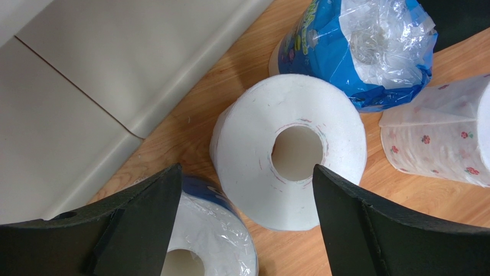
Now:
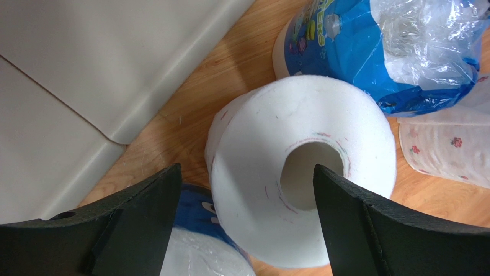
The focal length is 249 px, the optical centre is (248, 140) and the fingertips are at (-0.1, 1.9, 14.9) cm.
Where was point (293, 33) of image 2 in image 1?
[284, 46]
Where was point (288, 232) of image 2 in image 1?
[277, 199]
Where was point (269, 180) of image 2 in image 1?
[262, 154]
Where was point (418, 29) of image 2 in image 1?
[376, 41]
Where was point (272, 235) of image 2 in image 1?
[265, 201]
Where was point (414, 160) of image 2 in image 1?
[394, 159]
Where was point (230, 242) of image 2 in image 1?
[230, 207]
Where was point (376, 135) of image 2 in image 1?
[348, 122]
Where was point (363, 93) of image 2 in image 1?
[337, 89]
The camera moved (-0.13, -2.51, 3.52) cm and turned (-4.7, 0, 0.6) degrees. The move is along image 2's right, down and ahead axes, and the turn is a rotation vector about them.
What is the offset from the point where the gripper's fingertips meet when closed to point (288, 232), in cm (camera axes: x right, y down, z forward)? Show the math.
In image 1: (277, 199)
Lens distortion: small
Corrected for the turn = (277, 199) rotated by (4.7, 0, -0.6) degrees = (277, 177)
Disparity in y = 177 - 232 = -55 px
Pixels from centre = 177 - 140 = 37 px
Depth = (focal length * move down - pixels from centre * move ahead) / disparity = (249 * (-2.51) - 37 * 3.52) / (-55) = (-624.99 - 130.24) / (-55) = -755.23 / (-55) = 13.7 cm
Right of the camera = (x - centre x) * depth / focal length = (288 - 248) * 13.7 / 249 = 2.2 cm
Down from the camera = (y - centre y) * depth / focal length = (232 - 140) * 13.7 / 249 = 5.1 cm
From the fingertips = (right, down, depth) - fingertips = (2.2, 5.1, 13.7) - (-0.1, 1.9, 14.9) = (2.3, 3.2, -1.2) cm
Would the fingertips close on that exact spot? maybe
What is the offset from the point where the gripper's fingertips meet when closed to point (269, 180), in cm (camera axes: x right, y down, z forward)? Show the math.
In image 1: (262, 154)
Lens distortion: small
Corrected for the turn = (262, 154) rotated by (4.7, 0, -0.6) degrees = (262, 133)
Disparity in y = 133 - 180 = -47 px
Pixels from centre = 133 - 140 = -7 px
Depth = (focal length * move down - pixels from centre * move ahead) / disparity = (249 * (-2.51) - (-7) * 3.52) / (-47) = (-624.99 - (-24.64)) / (-47) = -600.35 / (-47) = 12.8 cm
Right of the camera = (x - centre x) * depth / focal length = (269 - 248) * 12.8 / 249 = 1.1 cm
Down from the camera = (y - centre y) * depth / focal length = (180 - 140) * 12.8 / 249 = 2.1 cm
From the fingertips = (right, down, depth) - fingertips = (1.1, 2.1, 12.8) - (-0.1, 1.9, 14.9) = (1.2, 0.2, -2.1) cm
Would the fingertips close on that exact spot? maybe
